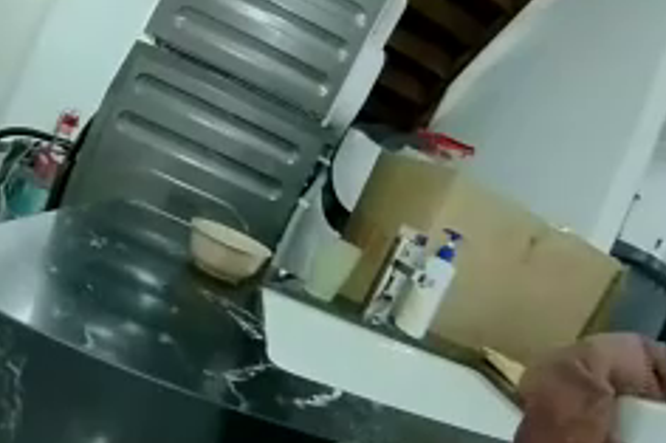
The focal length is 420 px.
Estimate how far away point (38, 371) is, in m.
0.239
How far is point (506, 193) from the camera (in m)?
1.658
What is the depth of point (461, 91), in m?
2.588
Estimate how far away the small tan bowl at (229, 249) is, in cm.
54.5
